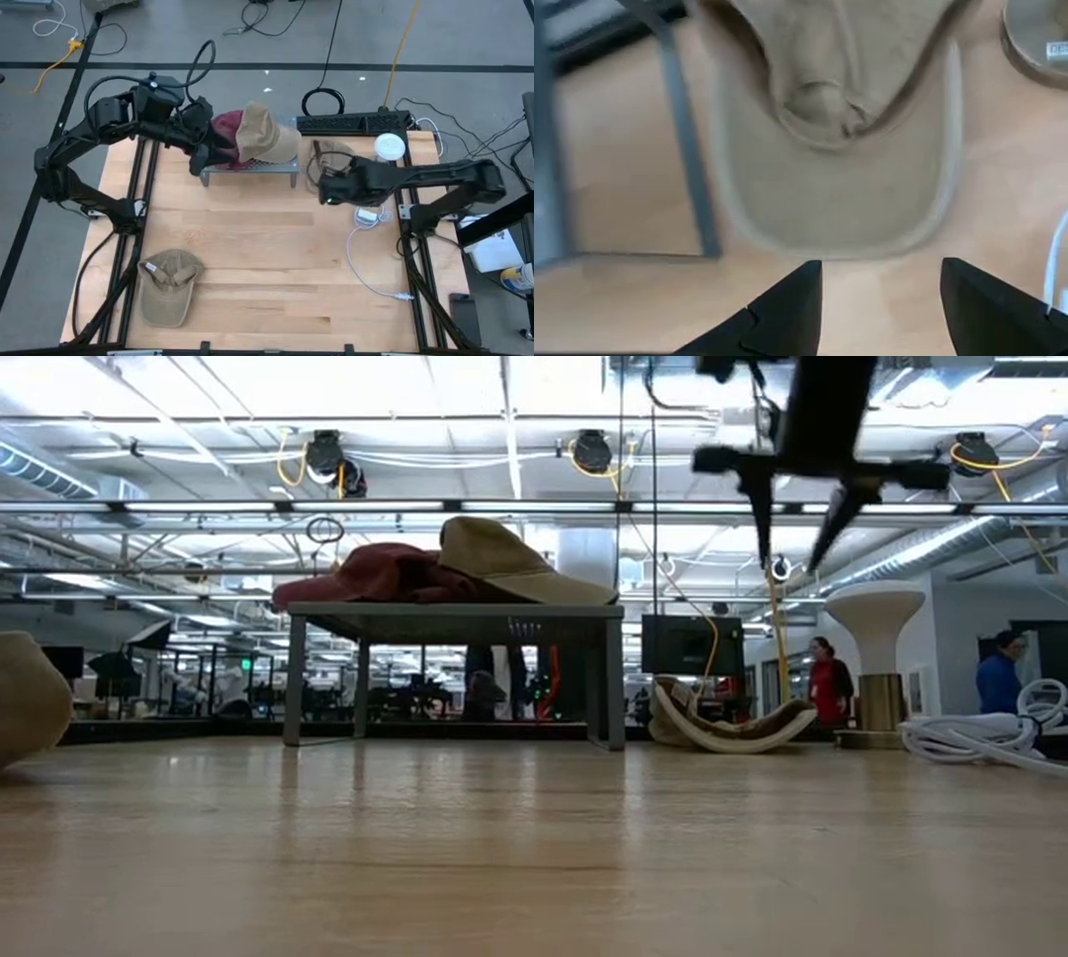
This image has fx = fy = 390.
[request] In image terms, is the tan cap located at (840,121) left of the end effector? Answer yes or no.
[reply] yes
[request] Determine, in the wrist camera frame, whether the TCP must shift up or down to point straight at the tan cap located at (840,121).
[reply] The answer is up.
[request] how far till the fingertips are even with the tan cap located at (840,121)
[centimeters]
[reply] It's 19.2 centimeters.
